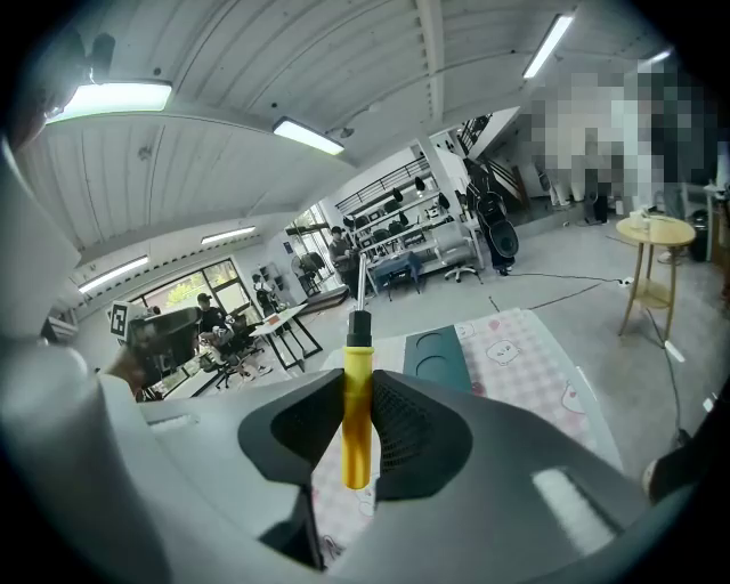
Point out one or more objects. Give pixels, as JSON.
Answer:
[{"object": "screwdriver", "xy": [356, 412]}]

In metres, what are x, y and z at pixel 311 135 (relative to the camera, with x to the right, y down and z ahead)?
(-0.515, -1.633, 1.450)

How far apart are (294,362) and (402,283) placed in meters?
2.463

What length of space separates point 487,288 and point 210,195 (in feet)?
13.218

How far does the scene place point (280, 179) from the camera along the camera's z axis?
2.495 meters

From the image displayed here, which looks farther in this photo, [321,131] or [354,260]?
[354,260]

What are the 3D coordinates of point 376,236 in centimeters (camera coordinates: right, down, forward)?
(31.8, -98.7, 322.5)

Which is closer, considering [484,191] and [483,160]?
[484,191]

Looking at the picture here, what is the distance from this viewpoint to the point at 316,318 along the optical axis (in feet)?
13.293

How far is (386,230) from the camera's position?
313.1 centimetres

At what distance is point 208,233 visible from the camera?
2.881 meters

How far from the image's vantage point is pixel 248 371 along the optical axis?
9.935ft

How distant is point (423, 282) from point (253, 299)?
4700 millimetres

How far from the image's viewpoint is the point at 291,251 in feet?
18.836

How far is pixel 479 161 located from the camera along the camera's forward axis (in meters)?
4.528

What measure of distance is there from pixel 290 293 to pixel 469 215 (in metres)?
5.210

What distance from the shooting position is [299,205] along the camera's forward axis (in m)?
3.948

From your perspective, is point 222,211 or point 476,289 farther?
point 222,211
